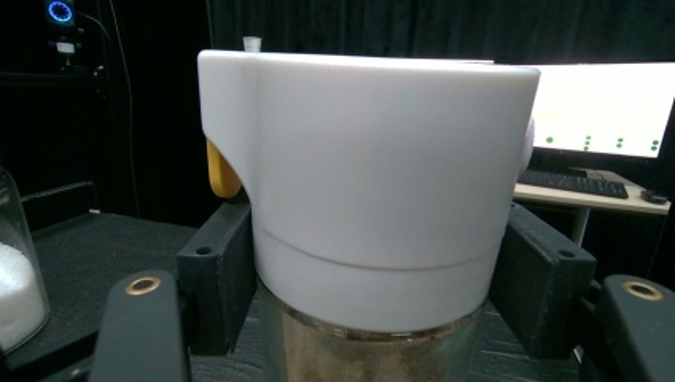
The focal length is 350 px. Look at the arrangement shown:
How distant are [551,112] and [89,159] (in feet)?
6.06

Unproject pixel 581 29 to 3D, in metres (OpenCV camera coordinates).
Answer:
(1.210, -0.797, 1.696)

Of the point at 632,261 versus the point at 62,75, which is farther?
the point at 632,261

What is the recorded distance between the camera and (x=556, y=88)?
1460 millimetres

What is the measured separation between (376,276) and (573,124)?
1.74 meters

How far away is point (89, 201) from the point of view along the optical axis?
0.44 meters

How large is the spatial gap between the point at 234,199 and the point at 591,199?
4.881ft

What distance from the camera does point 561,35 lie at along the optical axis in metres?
1.74

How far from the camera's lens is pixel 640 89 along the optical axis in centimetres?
132.6

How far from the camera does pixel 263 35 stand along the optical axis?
2.29 m

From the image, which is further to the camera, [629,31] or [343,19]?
[343,19]

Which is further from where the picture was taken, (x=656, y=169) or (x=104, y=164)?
(x=656, y=169)

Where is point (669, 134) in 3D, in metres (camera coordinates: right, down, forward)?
(1.283, -0.217, 1.328)

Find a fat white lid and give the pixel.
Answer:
(366, 183)

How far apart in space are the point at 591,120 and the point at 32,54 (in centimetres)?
203.6

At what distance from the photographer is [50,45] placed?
1091 millimetres

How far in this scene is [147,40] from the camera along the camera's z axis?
1.24 m

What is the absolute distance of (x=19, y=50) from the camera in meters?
1.05
